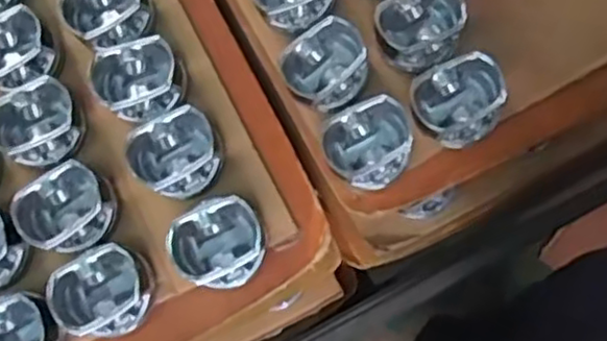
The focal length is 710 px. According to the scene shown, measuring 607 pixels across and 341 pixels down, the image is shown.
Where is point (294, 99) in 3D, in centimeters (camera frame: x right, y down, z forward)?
(-0.8, -6.4, 64.7)

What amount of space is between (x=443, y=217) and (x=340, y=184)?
11.1cm

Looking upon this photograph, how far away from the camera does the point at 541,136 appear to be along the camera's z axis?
2.094ft

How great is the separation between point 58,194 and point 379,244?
0.29 meters

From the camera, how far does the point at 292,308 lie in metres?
0.70

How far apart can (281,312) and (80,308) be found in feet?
0.67

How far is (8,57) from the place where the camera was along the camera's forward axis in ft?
2.01

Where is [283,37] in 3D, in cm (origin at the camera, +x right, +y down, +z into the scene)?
(-1.9, -12.6, 67.3)

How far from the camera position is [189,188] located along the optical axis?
60.2 centimetres

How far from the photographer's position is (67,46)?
0.66m

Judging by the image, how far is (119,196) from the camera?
0.61m

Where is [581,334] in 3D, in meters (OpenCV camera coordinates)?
(0.179, 0.106, 0.471)

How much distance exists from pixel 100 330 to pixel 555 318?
35.0 cm

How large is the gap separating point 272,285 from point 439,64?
237 millimetres

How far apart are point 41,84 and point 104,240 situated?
0.14m

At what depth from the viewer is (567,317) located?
0.51 m

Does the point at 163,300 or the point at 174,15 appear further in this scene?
the point at 174,15

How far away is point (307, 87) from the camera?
649 millimetres

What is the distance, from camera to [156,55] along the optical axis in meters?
0.62
